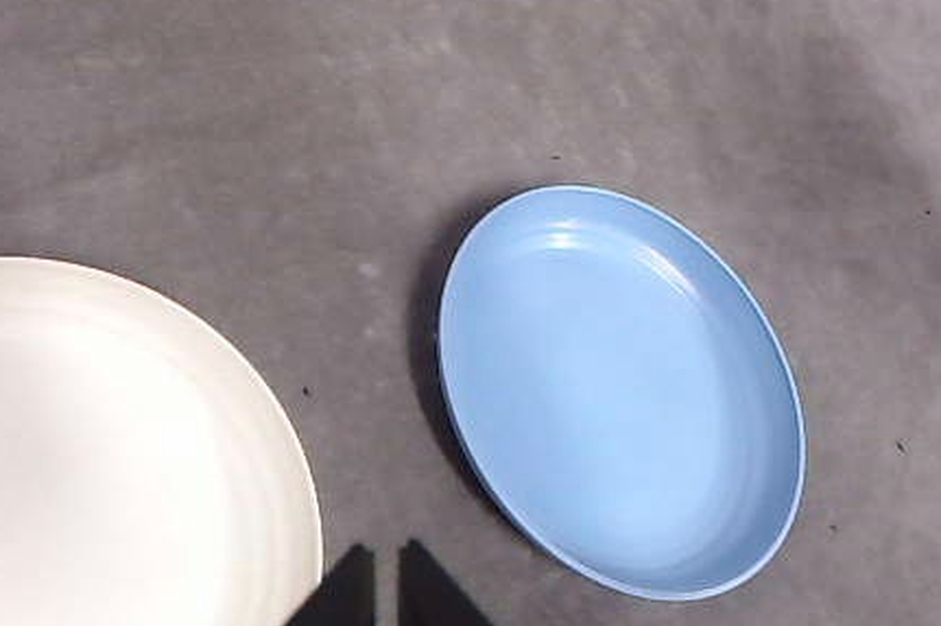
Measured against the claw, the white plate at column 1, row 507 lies left.
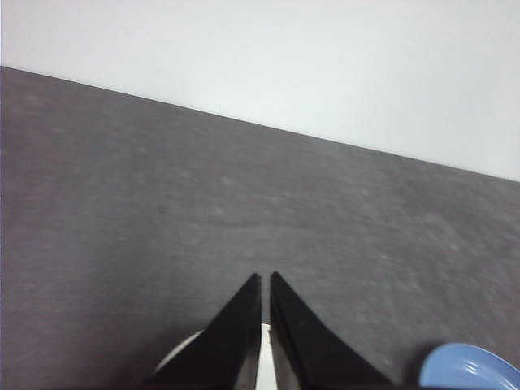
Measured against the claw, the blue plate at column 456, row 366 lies right.
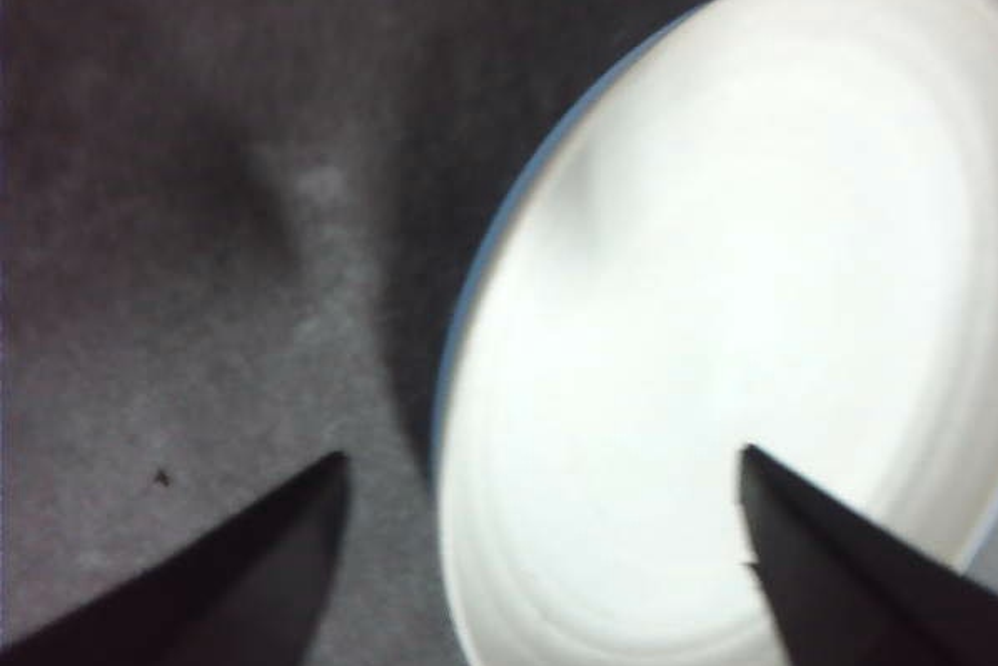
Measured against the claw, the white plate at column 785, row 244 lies right.
